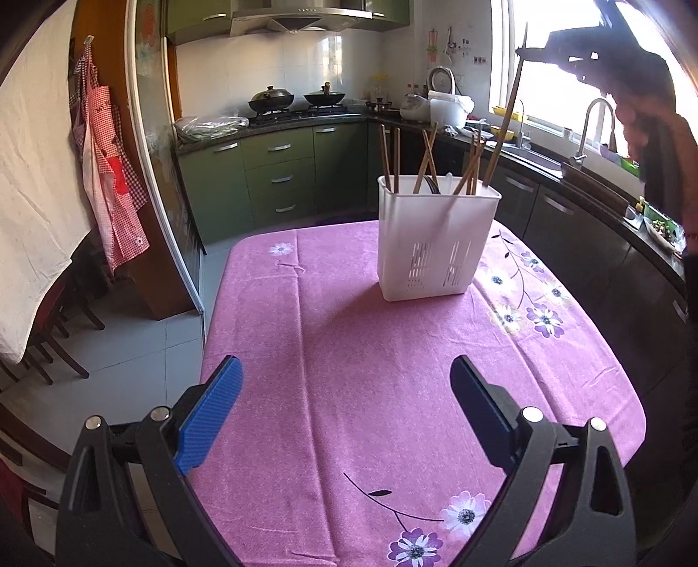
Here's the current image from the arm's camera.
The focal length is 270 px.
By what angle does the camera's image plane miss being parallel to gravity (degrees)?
41 degrees
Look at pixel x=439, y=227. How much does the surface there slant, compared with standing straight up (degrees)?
2 degrees
